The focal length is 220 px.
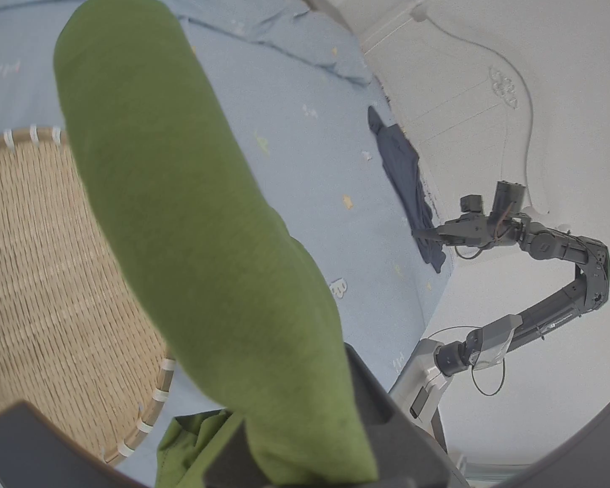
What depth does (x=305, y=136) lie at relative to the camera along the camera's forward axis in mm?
445

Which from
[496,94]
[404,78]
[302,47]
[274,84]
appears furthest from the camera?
[404,78]

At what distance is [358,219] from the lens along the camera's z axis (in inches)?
19.54

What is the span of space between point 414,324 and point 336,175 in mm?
457

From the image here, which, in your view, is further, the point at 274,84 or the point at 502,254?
the point at 502,254

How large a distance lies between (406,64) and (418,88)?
0.542 feet

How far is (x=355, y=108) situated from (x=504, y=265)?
0.963 metres

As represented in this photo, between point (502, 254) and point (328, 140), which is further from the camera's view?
point (502, 254)

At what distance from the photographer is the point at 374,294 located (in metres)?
0.464

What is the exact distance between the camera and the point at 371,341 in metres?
0.417

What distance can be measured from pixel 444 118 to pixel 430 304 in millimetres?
878

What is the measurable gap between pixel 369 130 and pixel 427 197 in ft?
1.559

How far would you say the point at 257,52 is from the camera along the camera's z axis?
41.1 cm

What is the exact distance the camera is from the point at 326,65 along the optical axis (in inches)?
23.47

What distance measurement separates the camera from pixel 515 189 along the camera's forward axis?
0.917 feet

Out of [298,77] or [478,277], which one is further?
[478,277]

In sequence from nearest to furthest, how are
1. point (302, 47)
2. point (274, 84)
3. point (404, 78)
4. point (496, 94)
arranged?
1. point (274, 84)
2. point (302, 47)
3. point (496, 94)
4. point (404, 78)

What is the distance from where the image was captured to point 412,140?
98.8 centimetres

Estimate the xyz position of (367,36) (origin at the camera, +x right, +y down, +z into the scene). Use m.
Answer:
(0.358, -1.260, 0.951)

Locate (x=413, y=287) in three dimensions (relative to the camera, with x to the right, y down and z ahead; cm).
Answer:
(31.7, 13.3, 59.5)

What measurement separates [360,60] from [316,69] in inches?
11.70

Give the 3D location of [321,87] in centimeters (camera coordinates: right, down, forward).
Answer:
(4.4, -46.7, 55.9)

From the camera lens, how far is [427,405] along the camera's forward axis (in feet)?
1.361
